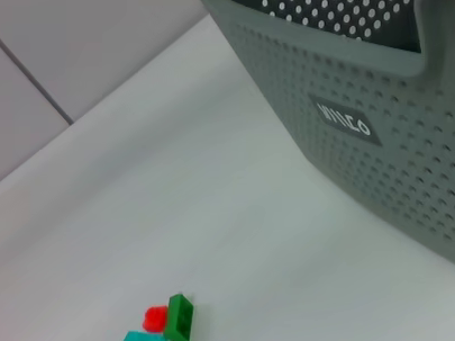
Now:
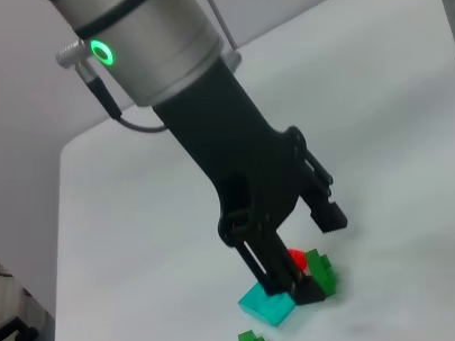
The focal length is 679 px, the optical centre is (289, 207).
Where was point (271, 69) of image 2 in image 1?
[106, 135]
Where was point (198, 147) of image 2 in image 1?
moved
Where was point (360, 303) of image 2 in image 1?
out of view
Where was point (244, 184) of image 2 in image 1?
moved
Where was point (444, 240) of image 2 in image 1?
[286, 262]
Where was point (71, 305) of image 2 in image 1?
out of view
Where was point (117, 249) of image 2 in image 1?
out of view
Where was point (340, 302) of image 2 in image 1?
out of view
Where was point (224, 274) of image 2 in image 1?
out of view
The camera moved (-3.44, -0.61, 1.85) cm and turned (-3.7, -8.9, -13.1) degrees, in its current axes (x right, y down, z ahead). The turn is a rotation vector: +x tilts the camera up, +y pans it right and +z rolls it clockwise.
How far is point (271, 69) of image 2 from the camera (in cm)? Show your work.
Match in image 1: (106, 135)
Lens distortion: small
With the camera's turn undone = (106, 135) rotated by (3.7, 8.9, 13.1) degrees = (239, 66)
Disparity in x = 239 − 271 = -32 px
Pixels from centre = 239 − 289 = -50 px
Depth = (focal length × move right − pixels from centre × move ahead) ÷ disparity = (679 × (-3.44) − (-50) × 1.85) ÷ (-32) = (-2335.76 − (-92.5)) ÷ (-32) = -2243.26 ÷ (-32) = 70.1 cm
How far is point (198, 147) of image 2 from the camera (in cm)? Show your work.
Match in image 1: it moved, so can't triangulate
Depth by eye ≈ 33.9 cm
